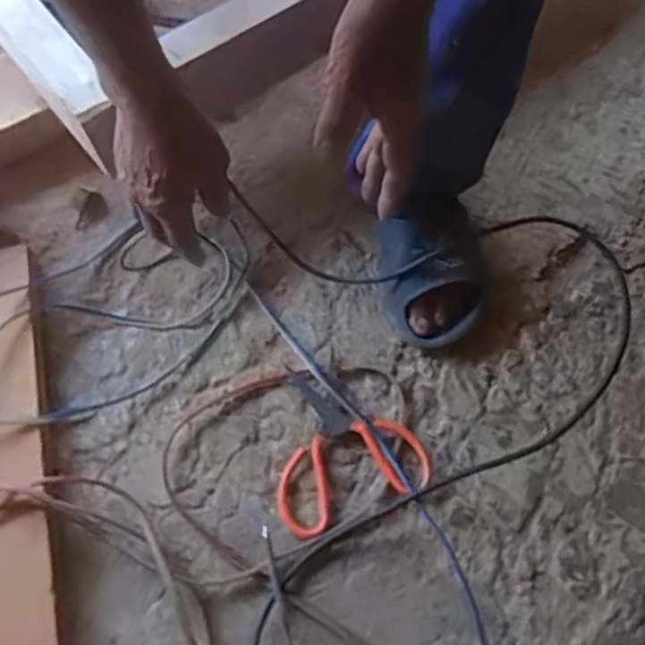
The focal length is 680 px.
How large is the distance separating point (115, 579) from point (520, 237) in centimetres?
58.1

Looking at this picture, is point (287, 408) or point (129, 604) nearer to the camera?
point (129, 604)

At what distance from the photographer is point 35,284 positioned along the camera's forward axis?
0.836m

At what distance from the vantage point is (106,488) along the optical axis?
725 millimetres

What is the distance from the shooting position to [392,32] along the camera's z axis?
0.392 metres

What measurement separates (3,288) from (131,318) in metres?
0.141

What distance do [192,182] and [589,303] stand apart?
20.19 inches

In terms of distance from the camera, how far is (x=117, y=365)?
78.7 cm

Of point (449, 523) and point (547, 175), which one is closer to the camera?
point (449, 523)

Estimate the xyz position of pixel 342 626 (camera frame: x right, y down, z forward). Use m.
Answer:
(0.020, 0.281, 0.668)

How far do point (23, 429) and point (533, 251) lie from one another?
602mm

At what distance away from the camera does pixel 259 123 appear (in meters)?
0.917

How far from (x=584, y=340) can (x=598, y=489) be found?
170 mm

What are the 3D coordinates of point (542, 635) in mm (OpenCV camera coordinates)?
(205, 288, 656)

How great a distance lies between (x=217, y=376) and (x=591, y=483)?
0.414 metres

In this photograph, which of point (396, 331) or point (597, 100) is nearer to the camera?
point (396, 331)

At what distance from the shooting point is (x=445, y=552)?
684mm

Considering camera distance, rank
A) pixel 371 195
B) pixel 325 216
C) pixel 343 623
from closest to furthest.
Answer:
pixel 371 195 < pixel 343 623 < pixel 325 216

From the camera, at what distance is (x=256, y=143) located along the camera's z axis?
2.982 feet

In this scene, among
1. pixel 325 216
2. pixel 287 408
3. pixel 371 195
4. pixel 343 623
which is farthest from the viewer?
pixel 325 216

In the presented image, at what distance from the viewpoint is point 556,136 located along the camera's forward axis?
88.8cm

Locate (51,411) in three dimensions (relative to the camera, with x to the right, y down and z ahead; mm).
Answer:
(-282, 89, 742)

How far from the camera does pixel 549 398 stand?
75.8 cm
